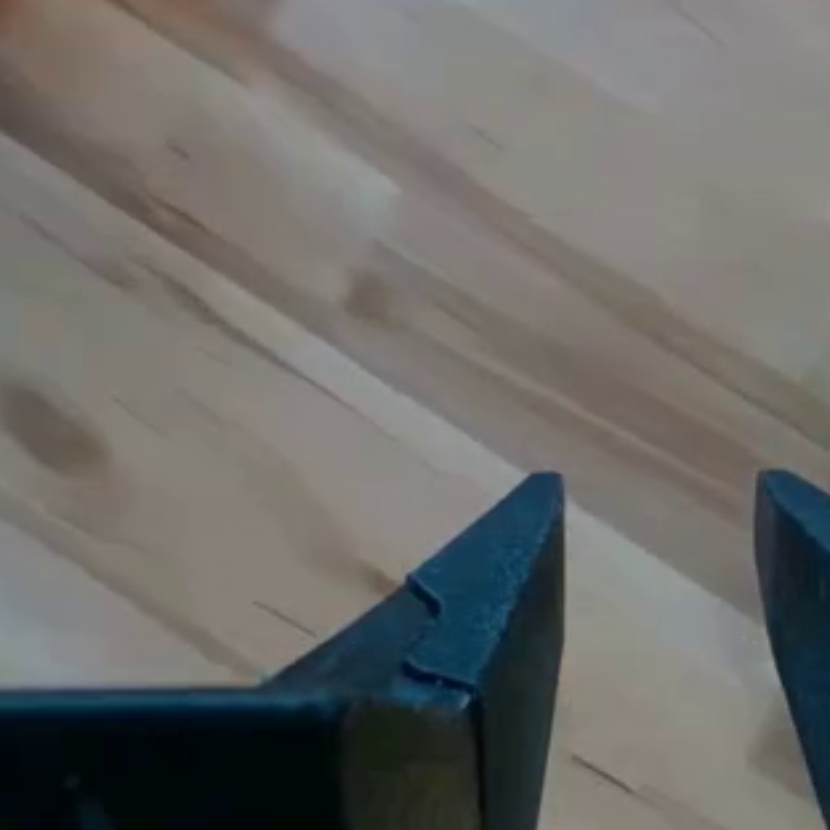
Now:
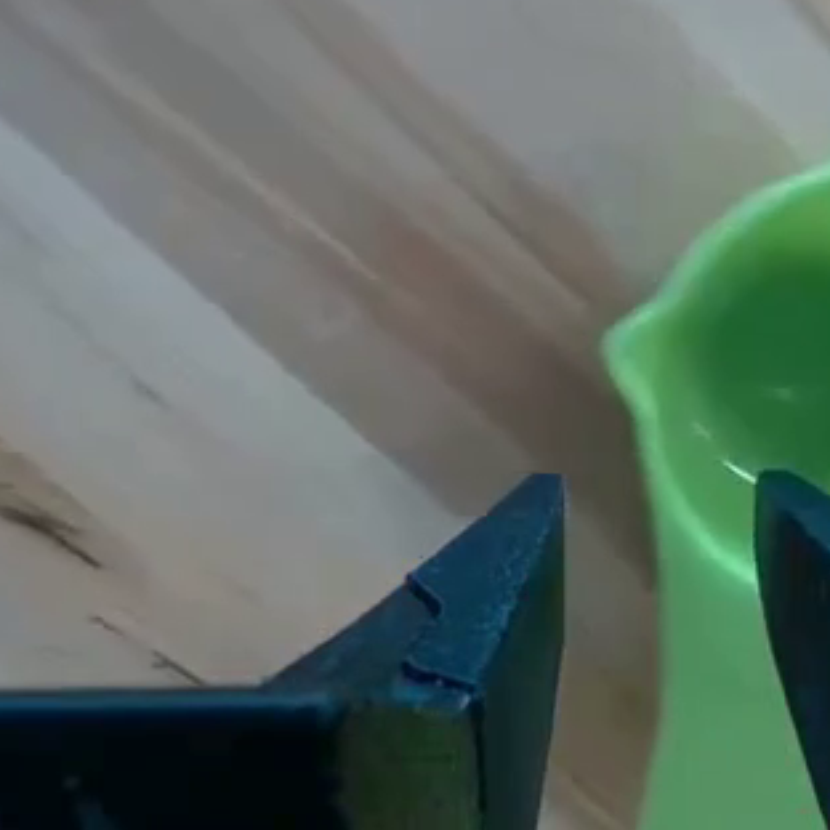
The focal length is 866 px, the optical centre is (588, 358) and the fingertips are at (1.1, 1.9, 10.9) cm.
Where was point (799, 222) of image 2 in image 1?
out of view
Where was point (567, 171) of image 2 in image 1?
[809, 365]
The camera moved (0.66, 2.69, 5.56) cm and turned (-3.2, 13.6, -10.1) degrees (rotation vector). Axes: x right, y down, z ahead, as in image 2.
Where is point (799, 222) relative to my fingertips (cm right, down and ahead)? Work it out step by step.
Same point in image 1: out of view, so can't triangulate
Depth ≈ 13.5 cm
Right of the camera = (x - centre x) * depth / focal length = (799 - 588) * 13.5 / 866 = 3.3 cm
Down from the camera = (y - centre y) * depth / focal length = (222 - 358) * 13.5 / 866 = -2.1 cm
From the fingertips = (right, down, depth) - fingertips = (3.3, -2.1, 13.5) - (1.1, 1.9, 10.9) = (2.2, -4.0, 2.6) cm
Between the fingers? no
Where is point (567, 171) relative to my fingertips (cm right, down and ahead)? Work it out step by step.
Same point in image 1: (809, 365)
Lens distortion: small
With the camera's turn undone = (809, 365) rotated by (3.2, -13.6, 10.1) degrees = (600, 337)
Disparity in y = 337 - 171 = 166 px
Pixels from centre = 337 - 358 = -21 px
Depth = (focal length * move down - pixels from centre * move ahead) / disparity = (866 * 2.69 - (-21) * 5.56) / 166 = (2329.54 - (-116.76)) / 166 = 2446.3 / 166 = 14.7 cm
Right of the camera = (x - centre x) * depth / focal length = (567 - 588) * 14.7 / 866 = -0.4 cm
Down from the camera = (y - centre y) * depth / focal length = (171 - 358) * 14.7 / 866 = -3.2 cm
From the fingertips = (right, down, depth) - fingertips = (-0.4, -3.2, 14.7) - (1.1, 1.9, 10.9) = (-1.5, -5.1, 3.8) cm
Between the fingers? no
